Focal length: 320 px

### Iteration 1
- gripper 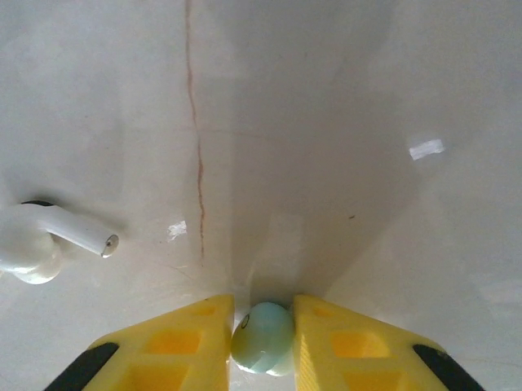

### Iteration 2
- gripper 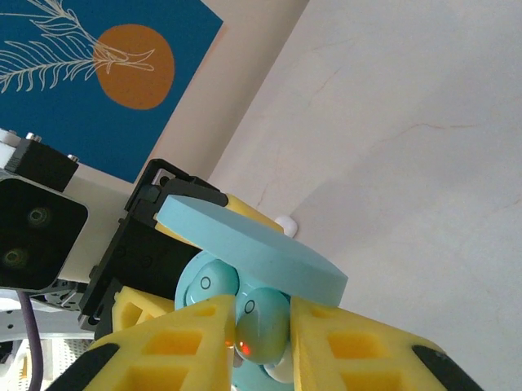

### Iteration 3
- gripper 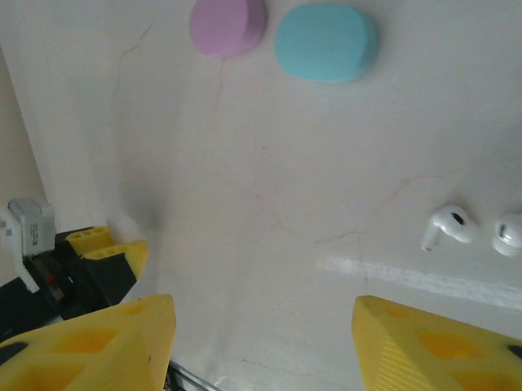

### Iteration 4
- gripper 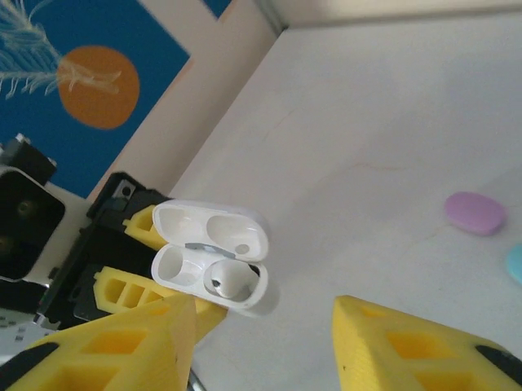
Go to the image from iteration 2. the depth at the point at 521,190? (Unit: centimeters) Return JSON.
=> {"estimate_cm": 33.2}
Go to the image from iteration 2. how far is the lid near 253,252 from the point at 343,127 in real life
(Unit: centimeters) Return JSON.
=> {"estimate_cm": 48.8}
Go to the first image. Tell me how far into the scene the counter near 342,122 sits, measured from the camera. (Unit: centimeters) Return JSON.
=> {"estimate_cm": 6.2}
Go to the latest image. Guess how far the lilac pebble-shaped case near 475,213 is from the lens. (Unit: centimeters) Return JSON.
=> {"estimate_cm": 35.1}
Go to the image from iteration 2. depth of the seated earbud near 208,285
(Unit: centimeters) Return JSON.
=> {"estimate_cm": 10.5}
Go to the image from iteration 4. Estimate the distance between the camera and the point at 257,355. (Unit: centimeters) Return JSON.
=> {"estimate_cm": 44.6}
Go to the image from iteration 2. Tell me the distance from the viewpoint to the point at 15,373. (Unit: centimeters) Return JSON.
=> {"estimate_cm": 90.0}
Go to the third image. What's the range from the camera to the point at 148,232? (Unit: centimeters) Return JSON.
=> {"estimate_cm": 40.8}
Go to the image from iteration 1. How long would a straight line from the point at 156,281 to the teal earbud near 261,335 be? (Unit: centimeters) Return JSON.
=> {"estimate_cm": 3.4}
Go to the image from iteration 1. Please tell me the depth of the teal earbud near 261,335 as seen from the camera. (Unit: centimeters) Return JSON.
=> {"estimate_cm": 8.2}
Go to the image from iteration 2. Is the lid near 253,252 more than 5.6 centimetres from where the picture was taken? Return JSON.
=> {"estimate": true}
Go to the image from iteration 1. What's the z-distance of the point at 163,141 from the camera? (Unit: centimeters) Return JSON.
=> {"estimate_cm": 6.8}
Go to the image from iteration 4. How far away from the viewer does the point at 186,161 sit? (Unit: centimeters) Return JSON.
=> {"estimate_cm": 82.5}
